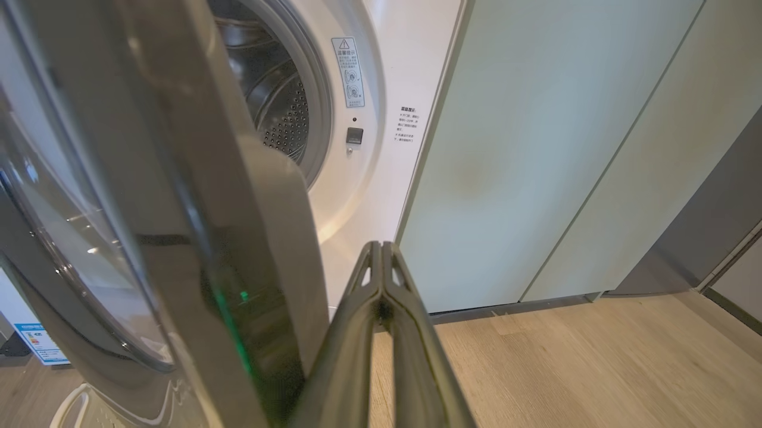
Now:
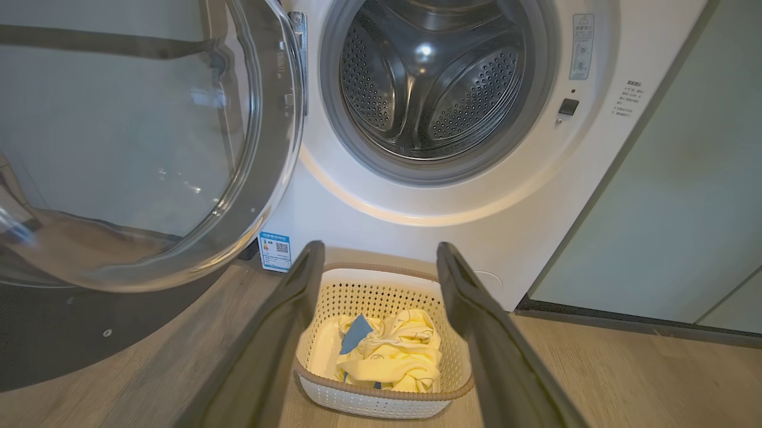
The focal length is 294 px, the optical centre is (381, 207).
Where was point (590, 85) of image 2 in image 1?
[370, 112]
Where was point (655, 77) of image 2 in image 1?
[426, 101]
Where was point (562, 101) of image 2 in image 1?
[346, 130]
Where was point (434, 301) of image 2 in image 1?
hidden
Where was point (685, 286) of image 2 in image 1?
[503, 275]
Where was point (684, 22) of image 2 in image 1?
[442, 46]
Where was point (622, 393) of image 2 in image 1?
[469, 386]
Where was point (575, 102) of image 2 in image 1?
[359, 130]
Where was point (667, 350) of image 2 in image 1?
[504, 328]
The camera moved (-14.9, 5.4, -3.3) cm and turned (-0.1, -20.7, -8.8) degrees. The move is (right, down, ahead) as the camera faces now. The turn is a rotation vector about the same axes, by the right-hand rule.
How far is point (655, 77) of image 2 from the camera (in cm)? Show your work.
Match in image 1: (426, 101)
Lens distortion: too large to triangulate
Depth by eye ~ 36.9 cm
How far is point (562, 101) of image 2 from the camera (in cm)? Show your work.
Match in image 1: (346, 130)
Lens distortion: small
With the camera's turn undone = (346, 130) rotated by (0.1, 20.7, 8.8) degrees = (466, 131)
Shift in x = 466 - 562 = -96 px
Pixels from centre = 466 - 381 = 85 px
Depth = (focal length * move right - pixels from centre * move ahead) / shift = (294 * (-14.9) - 85 * (-3.3)) / (-96) = (-4380.6 - (-280.5)) / (-96) = -4100.1 / (-96) = 42.7 cm
